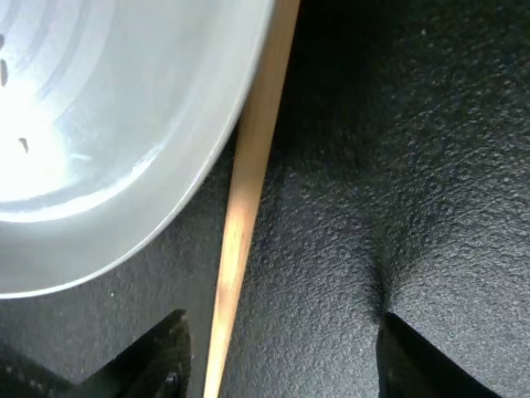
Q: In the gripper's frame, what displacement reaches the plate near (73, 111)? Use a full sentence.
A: It's 5.0 cm left, 5.4 cm up and 1.6 cm forward in the gripper's frame.
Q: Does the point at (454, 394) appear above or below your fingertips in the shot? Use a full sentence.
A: In the shot, the point at (454, 394) is below the fingertips.
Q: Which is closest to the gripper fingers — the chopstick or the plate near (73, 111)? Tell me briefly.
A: The nearer one: the chopstick.
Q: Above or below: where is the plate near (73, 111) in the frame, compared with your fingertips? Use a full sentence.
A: The plate near (73, 111) appears above the fingertips in the frame.
